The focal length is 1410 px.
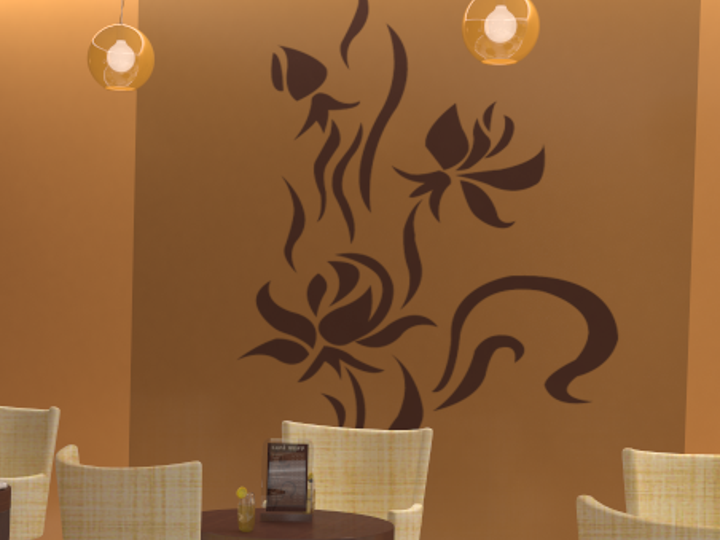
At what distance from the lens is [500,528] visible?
6.80 meters

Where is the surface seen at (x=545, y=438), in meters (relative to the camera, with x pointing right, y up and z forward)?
(0.88, -0.81, 6.72)

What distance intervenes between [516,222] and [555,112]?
54 centimetres

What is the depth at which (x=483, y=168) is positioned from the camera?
6934 mm

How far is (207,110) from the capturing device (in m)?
7.68

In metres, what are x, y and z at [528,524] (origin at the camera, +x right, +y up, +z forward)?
(0.81, -1.22, 6.74)

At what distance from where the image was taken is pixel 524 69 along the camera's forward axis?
6.86 m

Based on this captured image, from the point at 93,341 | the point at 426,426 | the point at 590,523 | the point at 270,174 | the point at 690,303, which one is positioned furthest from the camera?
the point at 93,341

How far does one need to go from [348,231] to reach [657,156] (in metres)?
1.61

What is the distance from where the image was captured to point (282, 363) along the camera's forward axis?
24.3 ft

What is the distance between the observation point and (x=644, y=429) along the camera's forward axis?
651 cm

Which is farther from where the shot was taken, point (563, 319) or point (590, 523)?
point (563, 319)

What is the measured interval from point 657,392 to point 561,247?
32.2 inches

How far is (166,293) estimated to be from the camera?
7750 mm

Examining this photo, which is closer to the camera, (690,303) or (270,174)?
(690,303)

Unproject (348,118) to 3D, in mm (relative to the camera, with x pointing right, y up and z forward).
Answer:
(-63, 768, 7287)

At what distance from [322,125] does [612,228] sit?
1640 millimetres

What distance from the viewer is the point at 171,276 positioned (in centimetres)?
774

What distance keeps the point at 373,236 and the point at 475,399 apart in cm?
98

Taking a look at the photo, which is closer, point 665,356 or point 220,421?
point 665,356

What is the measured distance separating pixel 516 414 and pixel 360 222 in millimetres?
1278

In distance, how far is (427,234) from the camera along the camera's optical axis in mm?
7052

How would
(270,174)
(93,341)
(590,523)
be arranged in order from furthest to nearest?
(93,341) > (270,174) > (590,523)
